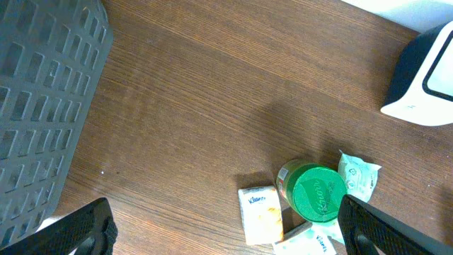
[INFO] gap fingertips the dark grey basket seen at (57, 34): 9.8 in
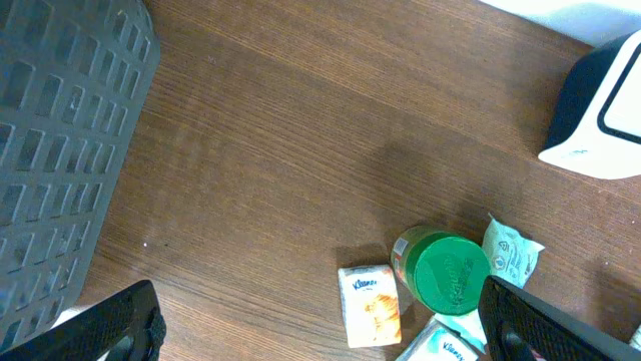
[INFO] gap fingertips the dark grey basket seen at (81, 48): 9.7 in
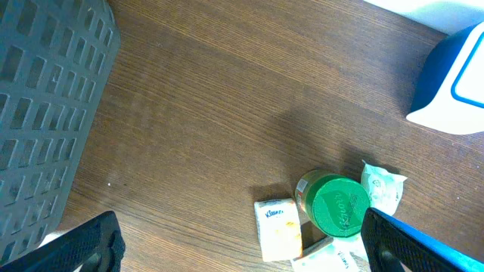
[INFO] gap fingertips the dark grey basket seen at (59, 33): 9.4 in
